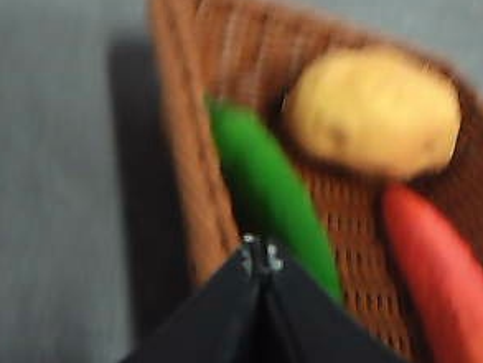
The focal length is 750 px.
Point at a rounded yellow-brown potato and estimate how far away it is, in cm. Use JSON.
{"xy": [373, 114], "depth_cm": 34.6}
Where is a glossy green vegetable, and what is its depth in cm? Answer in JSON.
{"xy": [274, 195], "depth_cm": 29.4}
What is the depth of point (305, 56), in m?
0.402
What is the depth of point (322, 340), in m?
0.093
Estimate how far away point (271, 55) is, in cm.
39.5
